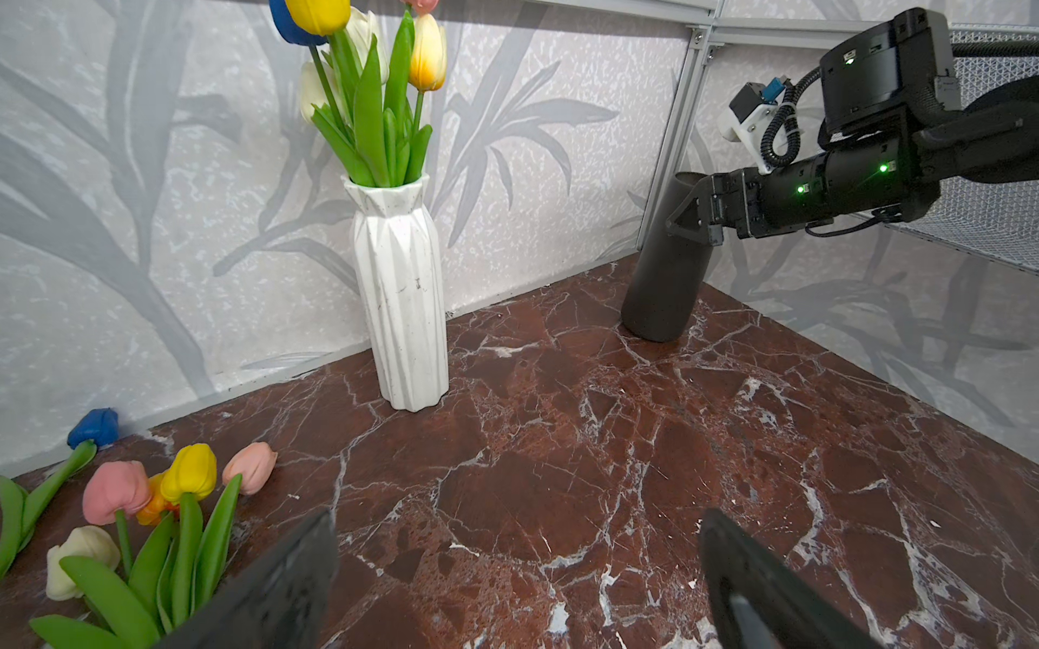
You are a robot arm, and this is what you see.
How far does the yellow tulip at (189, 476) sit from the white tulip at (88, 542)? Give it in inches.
2.7 in.
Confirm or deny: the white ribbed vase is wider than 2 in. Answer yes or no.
Yes.
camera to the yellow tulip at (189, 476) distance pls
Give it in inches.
11.8 in.
